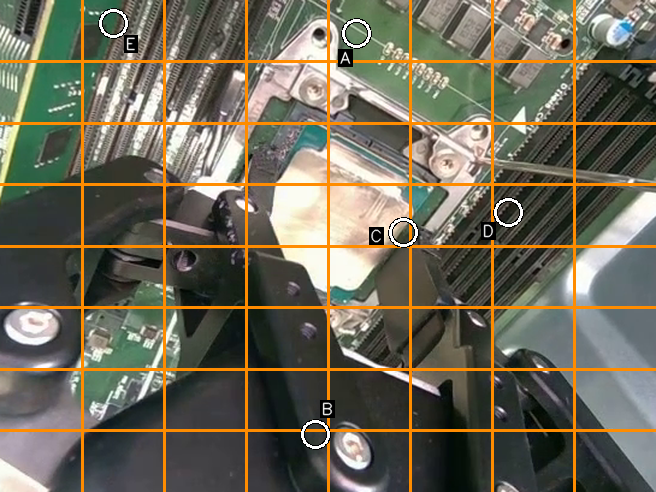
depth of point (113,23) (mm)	119
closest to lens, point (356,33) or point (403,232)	point (356,33)
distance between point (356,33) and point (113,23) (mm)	64
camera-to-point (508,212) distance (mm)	163
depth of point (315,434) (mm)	62
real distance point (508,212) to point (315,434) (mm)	125
